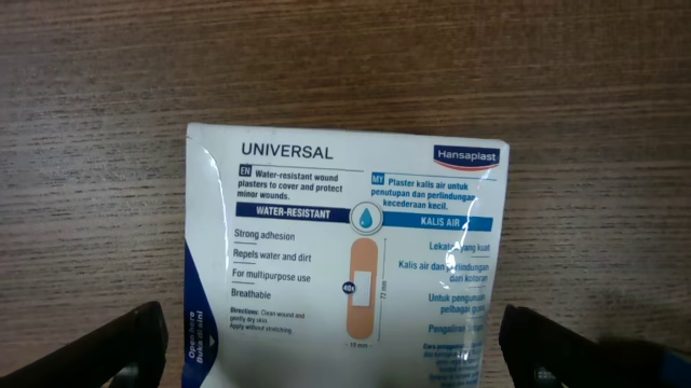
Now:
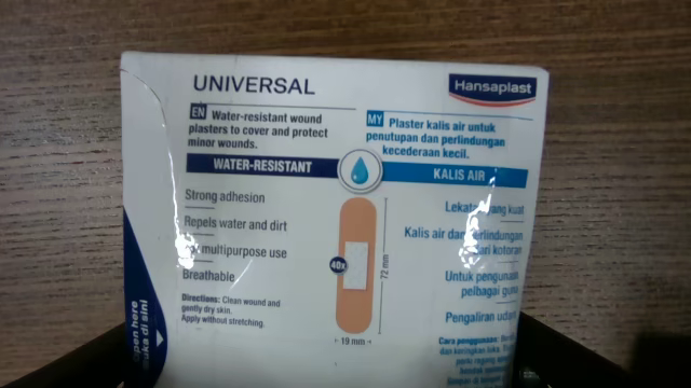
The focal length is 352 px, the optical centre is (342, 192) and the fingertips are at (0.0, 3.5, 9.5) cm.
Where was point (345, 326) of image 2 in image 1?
[353, 333]
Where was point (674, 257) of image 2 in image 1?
[627, 274]
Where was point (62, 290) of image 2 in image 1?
[115, 302]
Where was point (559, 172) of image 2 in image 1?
[531, 204]
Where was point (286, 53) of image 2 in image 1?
[309, 119]
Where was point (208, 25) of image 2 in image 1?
[239, 83]
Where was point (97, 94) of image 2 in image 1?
[147, 139]
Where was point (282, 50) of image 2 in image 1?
[300, 104]
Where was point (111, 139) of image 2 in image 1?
[158, 177]
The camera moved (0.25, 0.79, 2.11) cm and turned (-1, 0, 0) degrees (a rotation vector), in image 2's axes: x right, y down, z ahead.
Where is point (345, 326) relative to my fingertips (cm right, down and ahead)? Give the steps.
Match in image 1: (353, 333)
Lens distortion: small
With the camera's turn undone = (353, 333) rotated by (1, 0, 0) degrees = (353, 326)
Disparity in x = 353 - 345 = 8 px, too small to triangulate
Depth by eye: about 6.4 cm
Right of the camera = (x - centre x) * depth / focal length = (345 - 342) * 6.4 / 352 = 0.1 cm
Down from the camera = (y - centre y) * depth / focal length = (326 - 192) * 6.4 / 352 = 2.4 cm
Offset = (right, down, depth) - fingertips = (0.1, 2.4, 6.4) - (0.0, 3.5, 9.5) = (0.1, -1.1, -3.1) cm
Between the fingers? no
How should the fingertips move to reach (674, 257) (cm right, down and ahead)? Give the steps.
Match in image 1: (627, 274)
Lens distortion: small
With the camera's turn undone = (627, 274) rotated by (1, 0, 0) degrees = (626, 268)
Disparity in x = 626 - 674 = -48 px
Pixels from centre = 626 - 342 = 284 px
Depth = (focal length * move right - pixels from centre * move ahead) / disparity = (352 * 0.25 - 284 * 2.11) / (-48) = (88 - 599.24) / (-48) = -511.24 / (-48) = 10.7 cm
Right of the camera = (x - centre x) * depth / focal length = (674 - 342) * 10.7 / 352 = 10.1 cm
Down from the camera = (y - centre y) * depth / focal length = (257 - 192) * 10.7 / 352 = 2.0 cm
Offset = (right, down, depth) - fingertips = (10.1, 2.0, 10.7) - (0.0, 3.5, 9.5) = (10.1, -1.5, 1.2) cm
Between the fingers? no
